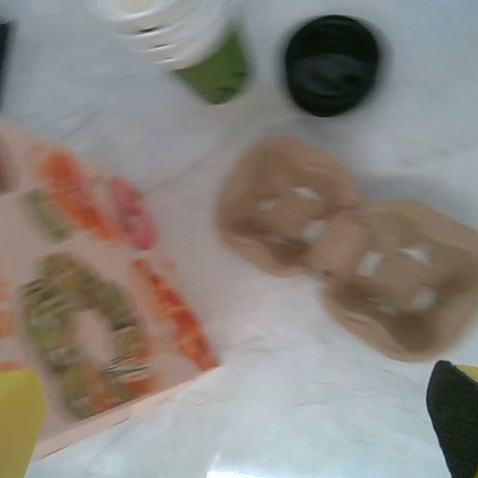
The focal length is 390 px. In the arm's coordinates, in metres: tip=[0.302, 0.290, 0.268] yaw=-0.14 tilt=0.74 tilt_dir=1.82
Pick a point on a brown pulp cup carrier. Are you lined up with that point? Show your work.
Brown pulp cup carrier: at (407, 274)
Going straight down, the gripper lands at: (335, 341)
Error right in the image ≈ 0.059 m
Error up in the image ≈ 0.053 m
Image right, in the arm's axes = (cos(yaw), sin(yaw)) = (cos(-0.14), sin(-0.14)) = (0.990, -0.140)
Image up, in the arm's axes = (-sin(yaw), cos(yaw)) = (0.140, 0.990)
Move = error right × image right + error up × image up = 0.059 × (0.990, -0.140) + 0.053 × (0.140, 0.990) = (0.066, 0.044) m
Goal = tip + move = (0.302, 0.290) + (0.066, 0.044) = (0.368, 0.334) m
Length of the move = √(0.066² + 0.044²) = 0.079 m
Lined up (within 0.02 m)? 0.079 ≥ 0.02, so no
